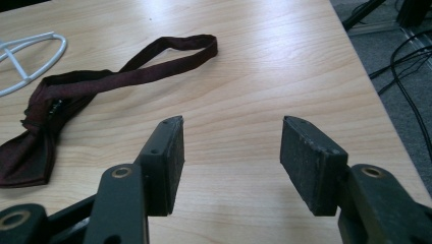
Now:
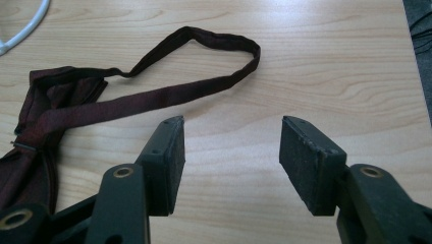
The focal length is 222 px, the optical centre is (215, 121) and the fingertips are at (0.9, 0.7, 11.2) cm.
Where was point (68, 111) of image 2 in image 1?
[65, 86]
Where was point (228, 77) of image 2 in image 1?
[191, 57]
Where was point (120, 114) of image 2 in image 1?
[105, 88]
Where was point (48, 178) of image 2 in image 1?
[46, 153]
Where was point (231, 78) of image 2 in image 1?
[195, 60]
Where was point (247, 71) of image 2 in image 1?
[207, 54]
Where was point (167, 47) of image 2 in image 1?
[149, 53]
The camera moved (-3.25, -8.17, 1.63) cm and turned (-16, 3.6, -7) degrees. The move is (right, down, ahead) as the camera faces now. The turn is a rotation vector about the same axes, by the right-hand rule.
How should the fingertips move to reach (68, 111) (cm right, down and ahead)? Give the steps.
In image 1: (65, 86)
Lens distortion: small
With the camera's turn undone = (65, 86) rotated by (16, -3.6, 7) degrees = (37, -9)
Parallax in y = -9 - 111 = -120 px
Pixels from centre = -9 - 121 = -130 px
Depth = (focal length * move down - pixels from centre * move ahead) / parallax = (222 * (-8.17) - (-130) * 1.63) / (-120) = (-1813.74 - (-211.9)) / (-120) = -1601.84 / (-120) = 13.3 cm
Right of the camera = (x - centre x) * depth / focal length = (68 - 215) * 13.3 / 222 = -8.8 cm
Down from the camera = (y - centre y) * depth / focal length = (111 - 121) * 13.3 / 222 = -0.6 cm
Offset = (right, down, depth) - fingertips = (-8.8, -0.6, 13.3) - (0.9, 0.7, 11.2) = (-9.7, -1.3, 2.1) cm
Between the fingers? no
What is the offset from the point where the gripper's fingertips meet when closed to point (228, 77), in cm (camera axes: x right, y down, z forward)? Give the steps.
In image 1: (191, 57)
Lens distortion: small
With the camera's turn undone = (191, 57) rotated by (16, -3.6, 7) degrees = (186, -23)
Parallax in y = -23 - 77 = -100 px
Pixels from centre = -23 - 121 = -144 px
Depth = (focal length * move down - pixels from centre * move ahead) / parallax = (222 * (-8.17) - (-144) * 1.63) / (-100) = (-1813.74 - (-234.72)) / (-100) = -1579.02 / (-100) = 15.8 cm
Right of the camera = (x - centre x) * depth / focal length = (228 - 215) * 15.8 / 222 = 0.9 cm
Down from the camera = (y - centre y) * depth / focal length = (77 - 121) * 15.8 / 222 = -3.1 cm
Offset = (right, down, depth) - fingertips = (0.9, -3.1, 15.8) - (0.9, 0.7, 11.2) = (0.0, -3.8, 4.6) cm
Between the fingers? no
